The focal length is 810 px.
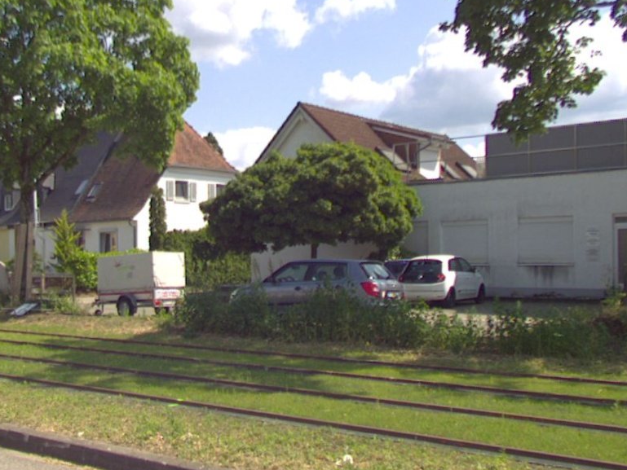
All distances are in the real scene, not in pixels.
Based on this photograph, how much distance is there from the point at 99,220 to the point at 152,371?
31.7m

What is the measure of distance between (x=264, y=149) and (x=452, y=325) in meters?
21.5

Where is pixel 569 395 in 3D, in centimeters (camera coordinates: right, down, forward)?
(260, 162, 897)

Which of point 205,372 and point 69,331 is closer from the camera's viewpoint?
point 205,372

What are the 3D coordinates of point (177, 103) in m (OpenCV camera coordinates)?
(-3.70, -3.47, 21.88)

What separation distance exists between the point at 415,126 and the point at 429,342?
22.9 m

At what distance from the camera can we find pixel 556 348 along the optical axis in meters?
12.4

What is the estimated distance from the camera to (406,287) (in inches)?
562

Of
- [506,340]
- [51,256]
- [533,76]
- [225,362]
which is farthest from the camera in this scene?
[51,256]

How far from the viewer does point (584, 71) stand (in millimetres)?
14746

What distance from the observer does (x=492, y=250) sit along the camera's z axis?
29273mm

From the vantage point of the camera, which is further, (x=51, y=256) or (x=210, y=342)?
(x=51, y=256)

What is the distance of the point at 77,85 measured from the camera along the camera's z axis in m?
21.8

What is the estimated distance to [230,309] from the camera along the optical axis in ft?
53.3

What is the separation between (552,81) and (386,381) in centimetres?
828

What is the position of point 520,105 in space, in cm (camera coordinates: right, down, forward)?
(365, -227, 1559)

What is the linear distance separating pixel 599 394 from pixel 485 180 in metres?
21.1

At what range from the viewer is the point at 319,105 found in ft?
111

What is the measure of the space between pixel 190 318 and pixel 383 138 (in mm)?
21137

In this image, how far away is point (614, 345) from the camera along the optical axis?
491 inches

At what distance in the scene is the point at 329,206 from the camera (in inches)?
1027

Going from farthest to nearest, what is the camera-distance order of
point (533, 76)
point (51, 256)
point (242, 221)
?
1. point (51, 256)
2. point (242, 221)
3. point (533, 76)

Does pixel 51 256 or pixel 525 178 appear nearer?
pixel 525 178
